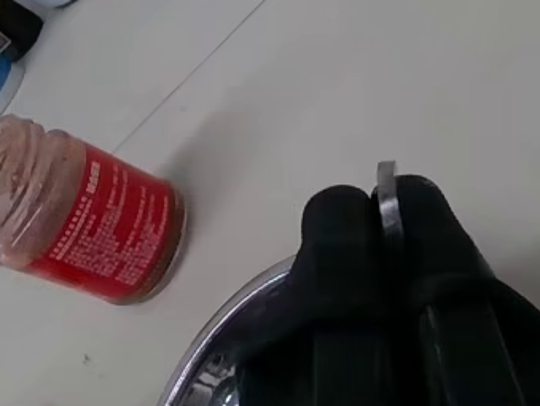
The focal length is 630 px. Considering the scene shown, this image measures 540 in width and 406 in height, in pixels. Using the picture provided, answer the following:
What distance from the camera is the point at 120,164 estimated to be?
274mm

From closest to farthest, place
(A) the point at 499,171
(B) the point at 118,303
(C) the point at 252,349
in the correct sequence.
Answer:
1. (C) the point at 252,349
2. (A) the point at 499,171
3. (B) the point at 118,303

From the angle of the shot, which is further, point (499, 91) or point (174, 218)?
point (174, 218)

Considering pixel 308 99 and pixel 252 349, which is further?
pixel 308 99

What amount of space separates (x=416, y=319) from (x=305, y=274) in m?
0.01

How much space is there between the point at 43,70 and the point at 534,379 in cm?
60.4

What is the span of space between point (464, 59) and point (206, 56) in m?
0.18

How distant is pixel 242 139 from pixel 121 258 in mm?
74

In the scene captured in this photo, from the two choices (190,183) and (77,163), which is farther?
(190,183)

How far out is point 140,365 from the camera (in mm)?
275

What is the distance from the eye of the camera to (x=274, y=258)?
0.23m

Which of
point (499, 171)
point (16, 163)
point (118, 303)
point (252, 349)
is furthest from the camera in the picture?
point (118, 303)

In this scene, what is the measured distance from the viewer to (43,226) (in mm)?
246

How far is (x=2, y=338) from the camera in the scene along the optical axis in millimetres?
401

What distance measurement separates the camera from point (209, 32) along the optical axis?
36.2cm

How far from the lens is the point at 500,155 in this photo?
0.17 m

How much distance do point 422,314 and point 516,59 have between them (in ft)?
0.47

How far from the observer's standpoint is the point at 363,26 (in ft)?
0.83

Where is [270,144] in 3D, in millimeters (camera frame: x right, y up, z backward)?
(1, 25, -268)

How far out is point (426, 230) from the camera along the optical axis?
80 mm

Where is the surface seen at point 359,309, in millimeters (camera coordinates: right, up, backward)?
(9, -11, -65)

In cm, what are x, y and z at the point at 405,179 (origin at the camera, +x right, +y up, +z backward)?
(2.0, 0.4, -9.3)

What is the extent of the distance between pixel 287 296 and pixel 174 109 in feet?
0.95
